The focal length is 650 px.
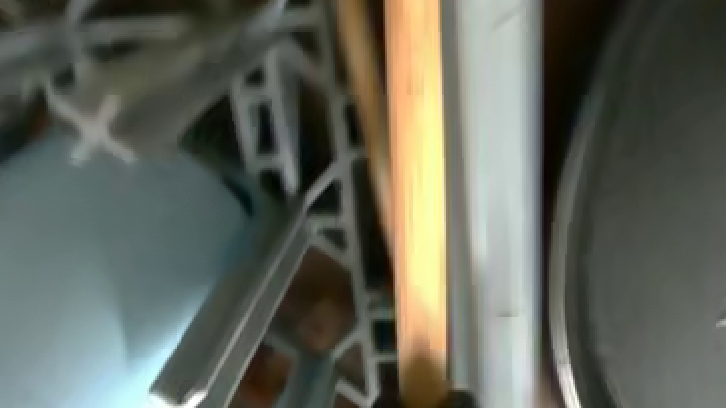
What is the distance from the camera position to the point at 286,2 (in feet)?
0.550

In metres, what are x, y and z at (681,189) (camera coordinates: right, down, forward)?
(0.093, -0.004, 0.179)

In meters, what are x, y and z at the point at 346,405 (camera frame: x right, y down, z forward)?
(-0.005, 0.067, 0.216)

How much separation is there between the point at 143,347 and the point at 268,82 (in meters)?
0.074

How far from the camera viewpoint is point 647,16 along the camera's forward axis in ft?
0.523

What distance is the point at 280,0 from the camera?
0.168m

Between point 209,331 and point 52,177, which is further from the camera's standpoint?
point 52,177

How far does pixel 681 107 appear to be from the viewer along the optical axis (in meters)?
0.169

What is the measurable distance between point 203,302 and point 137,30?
75mm

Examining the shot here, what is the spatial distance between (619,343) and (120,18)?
0.583 feet

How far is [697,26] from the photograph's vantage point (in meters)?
0.159

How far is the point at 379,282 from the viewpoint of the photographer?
0.644ft

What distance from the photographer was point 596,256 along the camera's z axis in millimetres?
192

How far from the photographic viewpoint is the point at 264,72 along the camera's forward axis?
173 mm

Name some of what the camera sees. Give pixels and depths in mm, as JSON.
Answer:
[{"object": "light-blue cup", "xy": [16, 317], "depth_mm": 130}, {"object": "thin wooden chopstick", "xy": [415, 199], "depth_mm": 87}]

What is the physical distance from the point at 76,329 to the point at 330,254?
0.261 feet

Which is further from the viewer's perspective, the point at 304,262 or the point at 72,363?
the point at 304,262

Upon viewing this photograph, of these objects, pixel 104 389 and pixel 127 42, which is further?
pixel 127 42
